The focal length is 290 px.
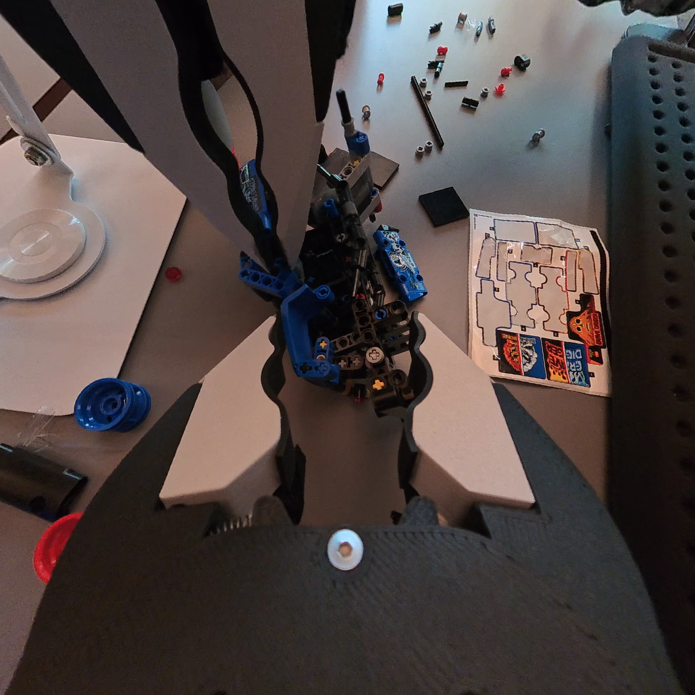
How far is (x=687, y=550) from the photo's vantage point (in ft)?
0.496

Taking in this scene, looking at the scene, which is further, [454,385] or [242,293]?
[242,293]

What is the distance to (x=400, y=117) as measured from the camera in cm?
27.9

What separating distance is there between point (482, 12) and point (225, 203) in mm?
452

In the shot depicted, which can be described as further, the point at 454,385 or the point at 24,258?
the point at 24,258

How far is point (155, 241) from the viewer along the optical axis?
22.2 cm

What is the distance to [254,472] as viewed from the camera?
6.6 cm

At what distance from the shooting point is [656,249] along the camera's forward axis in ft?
0.696

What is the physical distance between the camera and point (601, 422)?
19.2cm

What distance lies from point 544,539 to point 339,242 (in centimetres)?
13.8

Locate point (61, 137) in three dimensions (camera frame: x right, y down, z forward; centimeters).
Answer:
(-24.6, -18.1, 25.1)

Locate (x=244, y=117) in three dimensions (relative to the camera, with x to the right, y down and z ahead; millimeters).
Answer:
(-96, -215, 272)

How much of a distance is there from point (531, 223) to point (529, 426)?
0.757 ft

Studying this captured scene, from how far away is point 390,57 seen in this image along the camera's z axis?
1.008 feet

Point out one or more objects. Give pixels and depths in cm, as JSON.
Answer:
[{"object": "blue wheel", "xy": [111, 404], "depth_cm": 17.7}, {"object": "grey table", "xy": [488, 169], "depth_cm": 26.1}, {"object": "lego model", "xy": [349, 300], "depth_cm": 14.9}, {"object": "sticker sheet", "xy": [537, 297], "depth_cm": 22.2}]

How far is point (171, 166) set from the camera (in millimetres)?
101

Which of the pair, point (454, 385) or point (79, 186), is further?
point (79, 186)

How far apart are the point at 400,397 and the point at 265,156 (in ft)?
0.340
